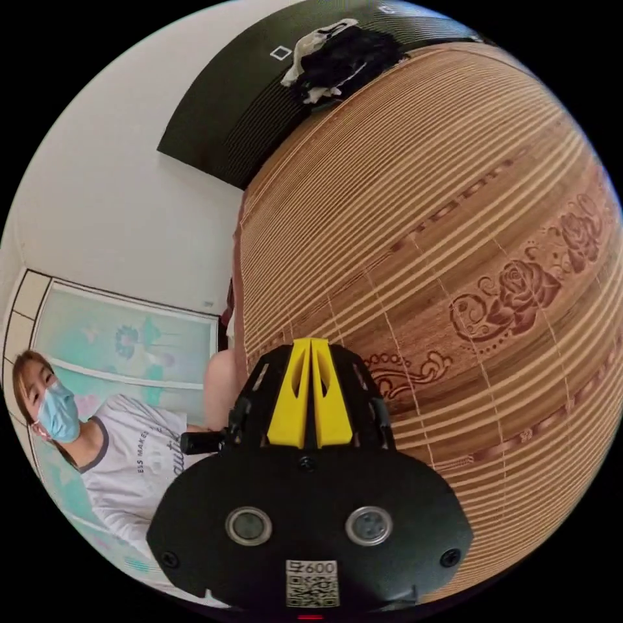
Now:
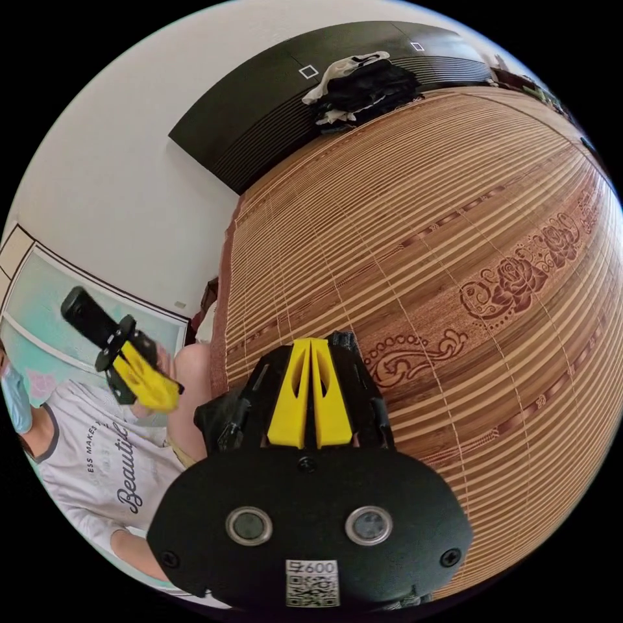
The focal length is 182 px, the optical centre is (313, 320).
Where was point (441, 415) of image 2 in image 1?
[417, 435]
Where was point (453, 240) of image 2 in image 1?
[449, 240]
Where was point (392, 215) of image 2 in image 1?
[381, 211]
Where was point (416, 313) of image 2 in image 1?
[402, 330]
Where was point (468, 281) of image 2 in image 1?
[462, 293]
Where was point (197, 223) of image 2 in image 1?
[209, 225]
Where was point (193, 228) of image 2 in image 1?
[206, 230]
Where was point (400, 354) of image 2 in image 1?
[383, 372]
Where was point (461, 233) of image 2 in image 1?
[458, 230]
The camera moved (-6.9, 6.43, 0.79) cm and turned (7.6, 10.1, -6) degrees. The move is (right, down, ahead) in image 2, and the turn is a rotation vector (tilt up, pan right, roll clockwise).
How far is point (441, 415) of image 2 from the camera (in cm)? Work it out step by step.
Match in image 1: (417, 435)
Lens distortion: too large to triangulate
Depth ≈ 16.6 cm
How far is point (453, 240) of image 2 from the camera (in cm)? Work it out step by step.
Match in image 1: (449, 240)
Lens distortion: too large to triangulate
Depth ≈ 21.9 cm
